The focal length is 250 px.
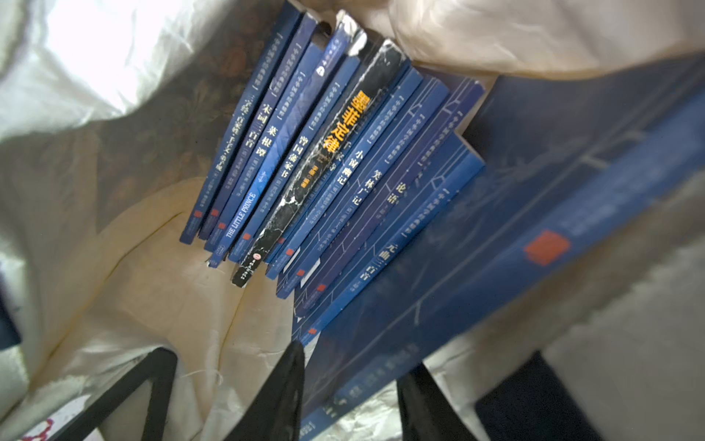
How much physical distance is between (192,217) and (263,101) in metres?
0.100

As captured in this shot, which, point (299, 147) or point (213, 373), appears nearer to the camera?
point (299, 147)

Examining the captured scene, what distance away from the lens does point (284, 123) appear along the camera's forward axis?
144 mm

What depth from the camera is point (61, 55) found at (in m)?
0.074

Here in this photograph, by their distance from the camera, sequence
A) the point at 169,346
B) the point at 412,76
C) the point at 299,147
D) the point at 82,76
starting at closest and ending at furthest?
the point at 82,76, the point at 412,76, the point at 299,147, the point at 169,346

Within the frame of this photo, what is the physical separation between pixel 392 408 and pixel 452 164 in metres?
0.150

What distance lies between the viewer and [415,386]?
0.237 ft

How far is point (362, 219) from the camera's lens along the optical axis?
142 mm

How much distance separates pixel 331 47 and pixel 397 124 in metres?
0.048

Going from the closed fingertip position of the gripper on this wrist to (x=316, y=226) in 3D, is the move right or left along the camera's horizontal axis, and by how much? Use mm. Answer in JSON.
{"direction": "left", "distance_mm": 22}

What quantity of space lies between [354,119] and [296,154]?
41 millimetres

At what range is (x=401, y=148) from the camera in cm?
12.5

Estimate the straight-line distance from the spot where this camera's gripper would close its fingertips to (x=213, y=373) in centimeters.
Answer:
15.9

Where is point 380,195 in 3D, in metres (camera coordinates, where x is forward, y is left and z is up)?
(0.134, -0.017, 0.010)

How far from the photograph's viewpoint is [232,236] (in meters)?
0.183

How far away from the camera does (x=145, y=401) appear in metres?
0.155

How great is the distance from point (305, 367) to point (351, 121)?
0.412 feet

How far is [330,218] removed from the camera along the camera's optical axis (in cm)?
15.6

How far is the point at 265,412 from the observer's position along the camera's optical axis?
6.4cm

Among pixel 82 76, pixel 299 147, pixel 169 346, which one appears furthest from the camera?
pixel 169 346

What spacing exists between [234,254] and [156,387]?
9.1 cm

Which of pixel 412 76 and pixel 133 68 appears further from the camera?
pixel 412 76

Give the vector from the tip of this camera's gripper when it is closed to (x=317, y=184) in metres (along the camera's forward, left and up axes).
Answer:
(0.059, 0.021, 0.069)

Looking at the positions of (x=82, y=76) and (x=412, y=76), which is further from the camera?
(x=412, y=76)

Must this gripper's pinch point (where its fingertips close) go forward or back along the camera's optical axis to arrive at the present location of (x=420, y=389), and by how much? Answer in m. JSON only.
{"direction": "back", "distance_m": 0.024}

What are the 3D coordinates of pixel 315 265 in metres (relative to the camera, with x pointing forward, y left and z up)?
(0.166, 0.023, -0.031)

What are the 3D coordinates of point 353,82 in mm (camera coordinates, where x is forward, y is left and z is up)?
(126, -2, 64)
